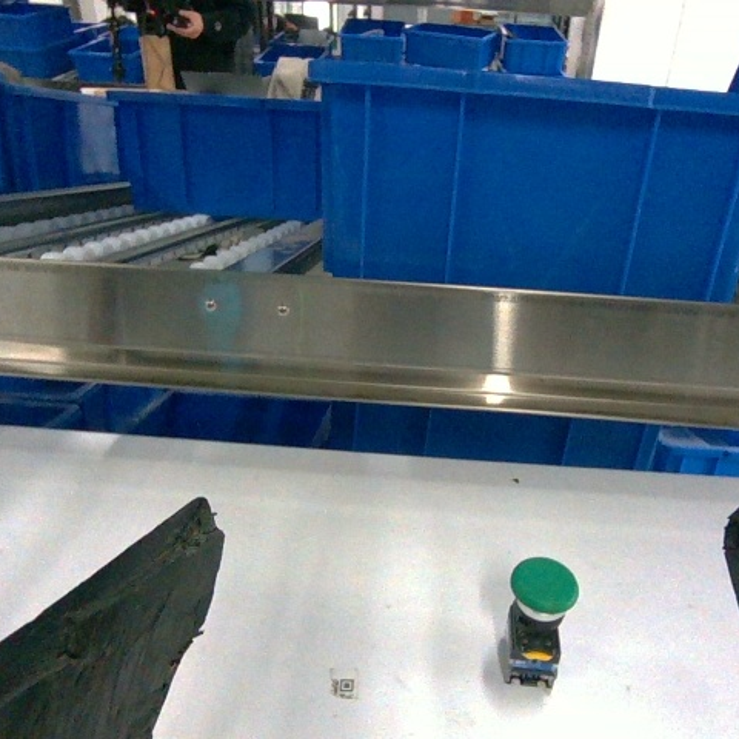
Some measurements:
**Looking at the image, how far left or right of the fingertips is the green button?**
2.1 in to the right

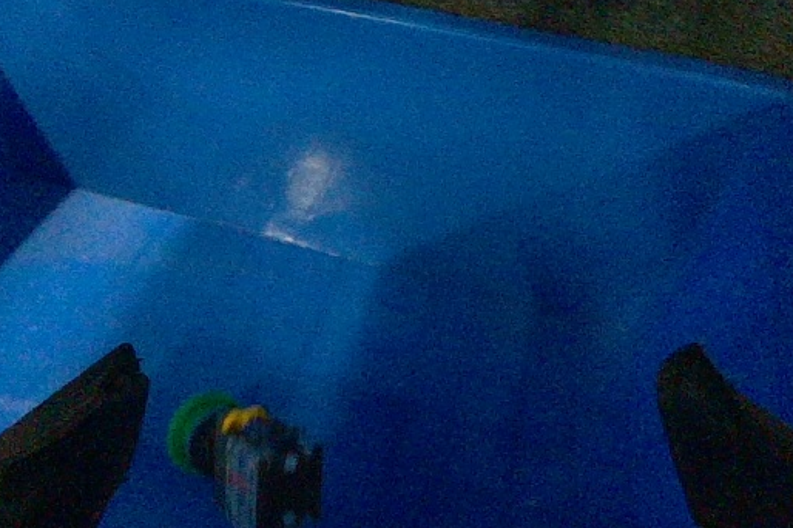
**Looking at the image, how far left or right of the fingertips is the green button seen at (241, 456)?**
2.0 in to the left

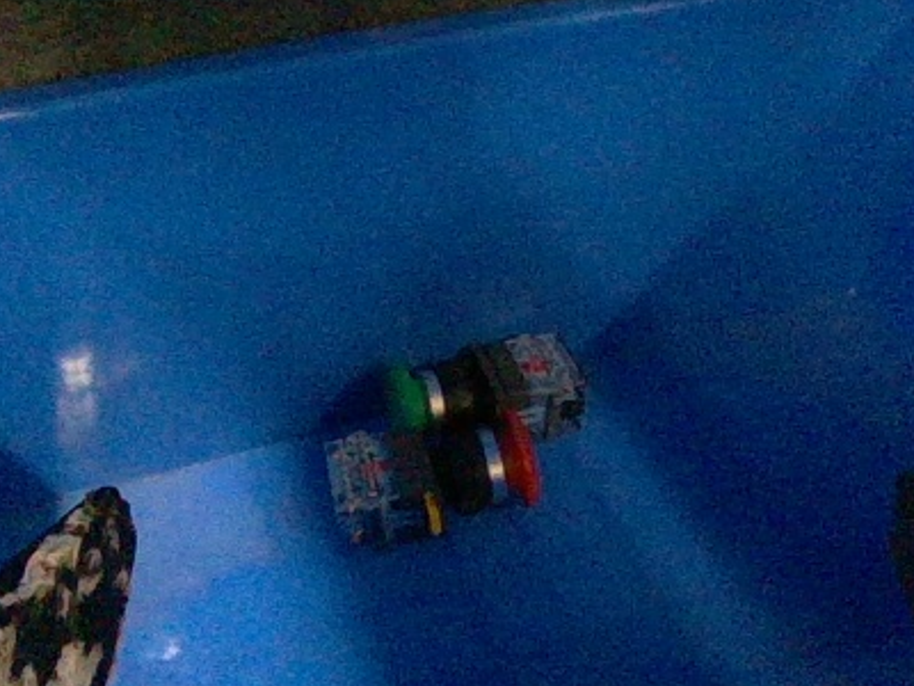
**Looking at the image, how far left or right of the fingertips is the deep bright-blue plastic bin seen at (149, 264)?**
4.1 in to the left

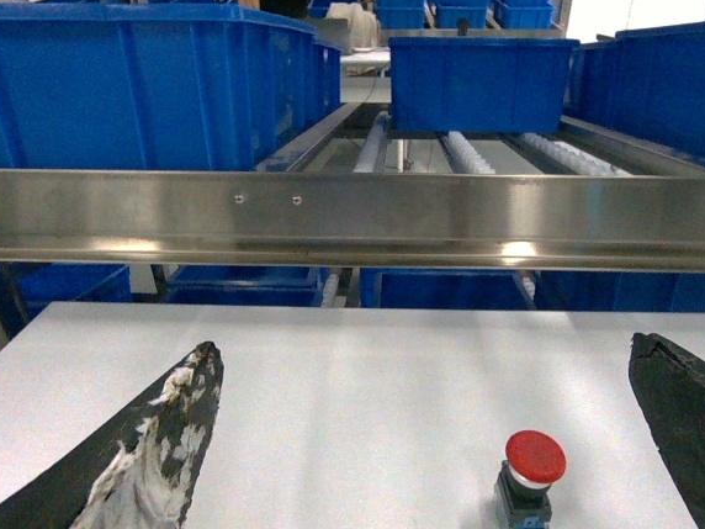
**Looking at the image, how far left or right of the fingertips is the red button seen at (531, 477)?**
3.1 in to the right

